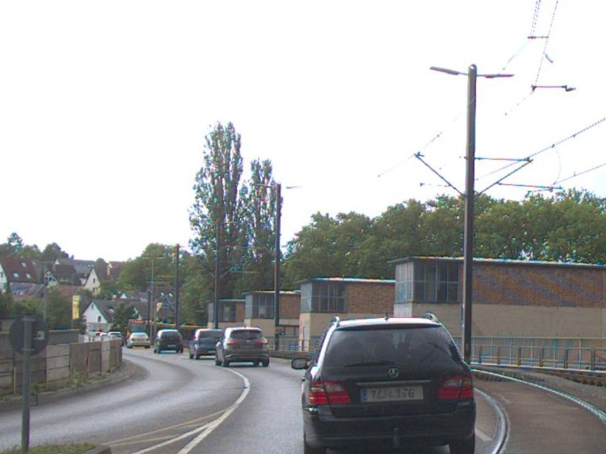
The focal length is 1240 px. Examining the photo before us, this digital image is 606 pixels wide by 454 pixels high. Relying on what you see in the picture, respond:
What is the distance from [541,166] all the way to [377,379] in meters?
30.6

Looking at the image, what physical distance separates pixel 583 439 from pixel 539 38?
32.8 ft

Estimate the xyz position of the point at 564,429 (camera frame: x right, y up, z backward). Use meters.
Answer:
(3.59, -2.66, -16.71)

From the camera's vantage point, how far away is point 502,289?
7192 centimetres

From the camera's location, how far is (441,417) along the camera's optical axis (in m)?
11.1

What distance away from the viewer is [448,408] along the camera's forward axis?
433 inches

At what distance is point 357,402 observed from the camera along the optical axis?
36.7ft

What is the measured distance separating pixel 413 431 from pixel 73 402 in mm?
18002

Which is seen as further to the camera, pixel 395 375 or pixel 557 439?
pixel 557 439

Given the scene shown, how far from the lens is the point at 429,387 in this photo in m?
11.1

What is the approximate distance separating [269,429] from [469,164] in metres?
21.9

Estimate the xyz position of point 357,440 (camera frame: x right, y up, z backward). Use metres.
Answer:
(0.49, -1.82, -11.06)

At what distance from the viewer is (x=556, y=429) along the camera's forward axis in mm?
16735

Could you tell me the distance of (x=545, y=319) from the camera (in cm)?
7221

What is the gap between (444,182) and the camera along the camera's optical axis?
40.0 m

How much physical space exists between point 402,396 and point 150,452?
6.76m

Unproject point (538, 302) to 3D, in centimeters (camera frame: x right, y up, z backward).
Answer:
(1384, -421, -7221)

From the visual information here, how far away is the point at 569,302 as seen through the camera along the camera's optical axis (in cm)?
7260

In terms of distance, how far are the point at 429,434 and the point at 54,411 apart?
17.0m
